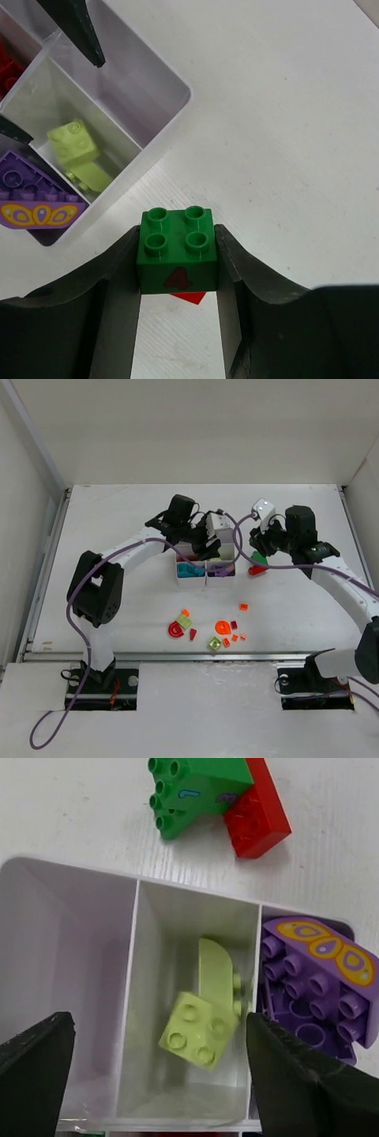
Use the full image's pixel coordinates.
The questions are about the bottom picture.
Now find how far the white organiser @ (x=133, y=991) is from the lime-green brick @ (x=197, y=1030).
Approximately 7.4 cm
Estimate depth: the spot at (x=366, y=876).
Approximately 27.7 cm
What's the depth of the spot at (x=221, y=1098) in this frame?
Approximately 21.0 cm
